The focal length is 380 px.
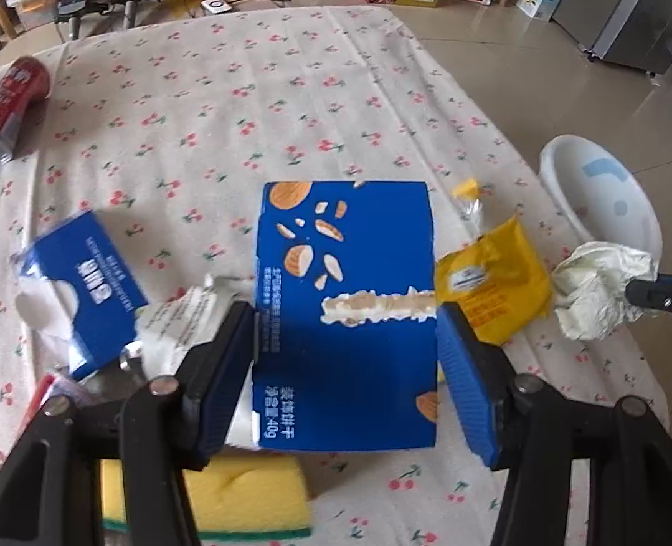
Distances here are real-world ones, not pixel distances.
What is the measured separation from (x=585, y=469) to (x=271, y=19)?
0.49m

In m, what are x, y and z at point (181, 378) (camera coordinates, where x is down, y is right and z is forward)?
(0.025, -0.035, 0.080)

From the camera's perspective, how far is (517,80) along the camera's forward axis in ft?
3.12

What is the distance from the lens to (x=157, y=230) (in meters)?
0.23

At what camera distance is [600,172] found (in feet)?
1.30

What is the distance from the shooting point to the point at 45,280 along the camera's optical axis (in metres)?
0.18

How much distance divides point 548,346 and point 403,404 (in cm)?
17.9

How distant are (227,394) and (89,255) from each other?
0.16m

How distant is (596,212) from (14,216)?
629mm

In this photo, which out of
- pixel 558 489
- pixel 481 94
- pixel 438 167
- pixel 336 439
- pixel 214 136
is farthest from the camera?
pixel 481 94

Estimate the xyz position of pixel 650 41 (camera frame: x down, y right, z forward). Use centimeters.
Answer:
(-99.6, 147.9, 107.1)

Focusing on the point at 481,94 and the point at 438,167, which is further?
the point at 481,94

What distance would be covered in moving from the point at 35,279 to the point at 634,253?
38.8cm

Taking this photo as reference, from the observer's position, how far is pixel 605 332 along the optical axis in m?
0.20

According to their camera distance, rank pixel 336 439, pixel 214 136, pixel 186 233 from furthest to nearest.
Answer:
pixel 214 136
pixel 186 233
pixel 336 439

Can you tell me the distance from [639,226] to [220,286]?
1.542ft

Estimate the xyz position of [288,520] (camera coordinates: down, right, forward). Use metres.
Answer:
(0.094, -0.018, 0.122)

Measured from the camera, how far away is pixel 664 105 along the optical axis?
4.082ft

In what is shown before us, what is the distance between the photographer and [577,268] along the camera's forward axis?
0.781 feet

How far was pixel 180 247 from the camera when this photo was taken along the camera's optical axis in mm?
224

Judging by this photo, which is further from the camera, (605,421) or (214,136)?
(214,136)

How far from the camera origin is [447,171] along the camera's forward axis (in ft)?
0.94

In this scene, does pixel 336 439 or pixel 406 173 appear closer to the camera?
pixel 336 439
